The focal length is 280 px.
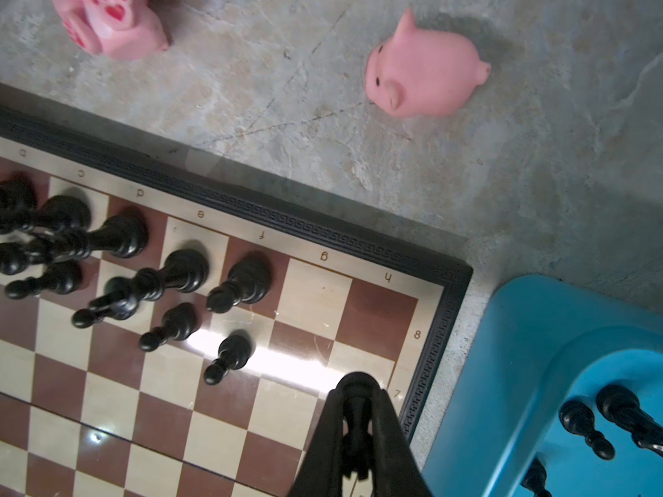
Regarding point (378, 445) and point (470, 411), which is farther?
point (470, 411)

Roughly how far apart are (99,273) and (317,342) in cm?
11.6

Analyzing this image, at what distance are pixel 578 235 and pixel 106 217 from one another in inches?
9.05

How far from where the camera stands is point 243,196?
13.6 centimetres

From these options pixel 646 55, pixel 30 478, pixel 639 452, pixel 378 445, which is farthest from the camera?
pixel 30 478

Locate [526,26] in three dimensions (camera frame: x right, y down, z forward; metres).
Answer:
(0.086, -0.092, 0.115)

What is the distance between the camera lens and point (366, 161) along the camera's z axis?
13.7 cm

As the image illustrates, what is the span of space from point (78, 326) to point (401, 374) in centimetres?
14.5

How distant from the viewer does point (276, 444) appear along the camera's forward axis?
0.503 feet

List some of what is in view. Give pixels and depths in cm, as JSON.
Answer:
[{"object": "board", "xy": [433, 301], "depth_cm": 12.6}, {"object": "blue tray", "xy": [528, 344], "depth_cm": 9.7}]

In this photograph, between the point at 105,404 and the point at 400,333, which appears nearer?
the point at 400,333

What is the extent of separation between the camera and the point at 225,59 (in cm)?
14.1

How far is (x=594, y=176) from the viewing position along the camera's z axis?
0.120 meters

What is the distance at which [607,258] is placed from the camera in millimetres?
124

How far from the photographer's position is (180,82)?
146mm

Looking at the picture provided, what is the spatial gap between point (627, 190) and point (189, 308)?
21.7cm

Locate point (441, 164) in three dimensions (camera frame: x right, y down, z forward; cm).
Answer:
(5.4, -3.8, 13.1)

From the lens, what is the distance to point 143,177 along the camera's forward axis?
140 mm
